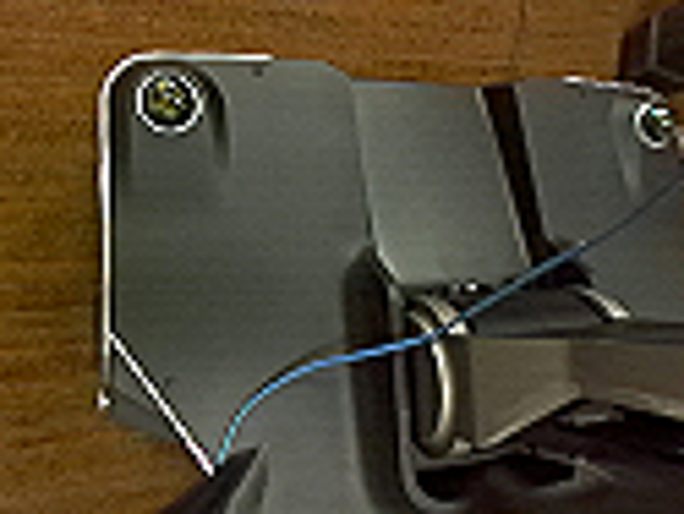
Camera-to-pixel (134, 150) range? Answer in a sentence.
Pixel (134, 150) sits about 415 millimetres away.
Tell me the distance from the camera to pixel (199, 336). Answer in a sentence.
The depth is 404 millimetres.
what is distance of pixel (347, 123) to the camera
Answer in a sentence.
The camera is 484 millimetres from pixel (347, 123).
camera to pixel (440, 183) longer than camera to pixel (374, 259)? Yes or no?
yes
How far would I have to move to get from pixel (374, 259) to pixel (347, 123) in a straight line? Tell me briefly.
Approximately 138 millimetres.
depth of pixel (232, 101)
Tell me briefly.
Depth: 454 millimetres.
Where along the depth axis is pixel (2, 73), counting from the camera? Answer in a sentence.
Its depth is about 564 millimetres.
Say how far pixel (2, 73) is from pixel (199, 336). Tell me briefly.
Just about 420 millimetres.
